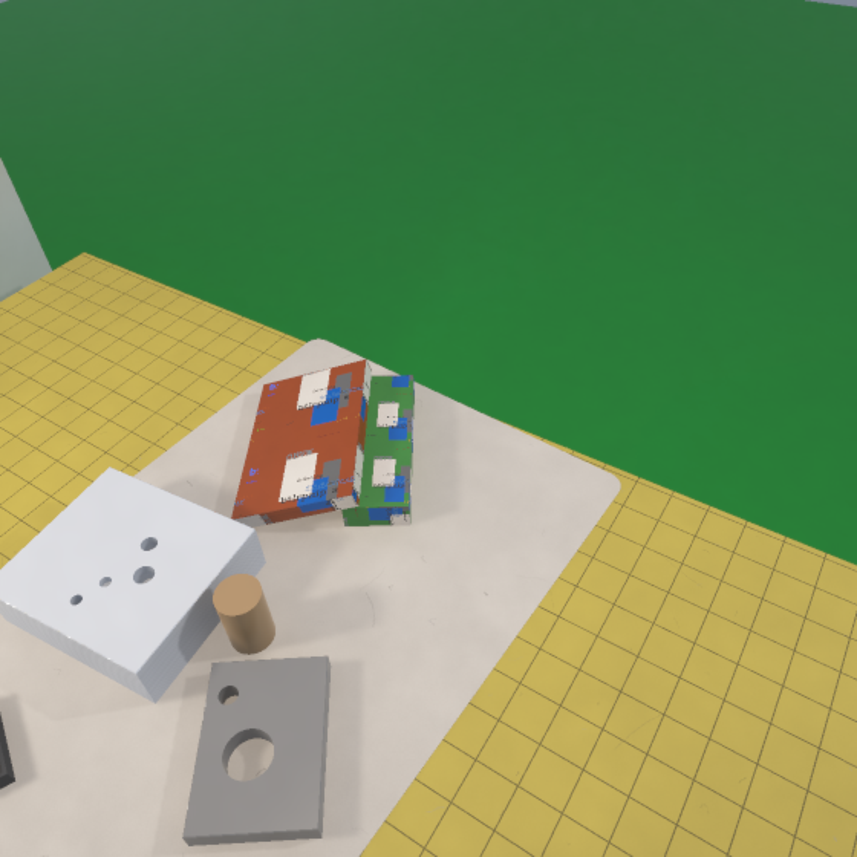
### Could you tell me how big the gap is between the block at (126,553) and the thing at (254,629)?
9 millimetres

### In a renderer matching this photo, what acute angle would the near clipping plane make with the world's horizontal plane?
45 deg

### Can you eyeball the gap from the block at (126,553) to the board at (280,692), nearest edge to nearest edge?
18 millimetres

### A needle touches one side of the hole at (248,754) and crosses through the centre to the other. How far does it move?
25 millimetres

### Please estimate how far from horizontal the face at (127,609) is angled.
0 deg

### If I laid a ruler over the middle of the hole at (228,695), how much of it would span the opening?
10 millimetres

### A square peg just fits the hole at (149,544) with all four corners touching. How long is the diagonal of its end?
10 millimetres

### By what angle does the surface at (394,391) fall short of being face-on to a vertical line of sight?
0 deg

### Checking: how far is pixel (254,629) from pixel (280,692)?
36 millimetres

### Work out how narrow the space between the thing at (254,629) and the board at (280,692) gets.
10 millimetres

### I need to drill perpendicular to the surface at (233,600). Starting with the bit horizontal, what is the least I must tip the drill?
90 deg

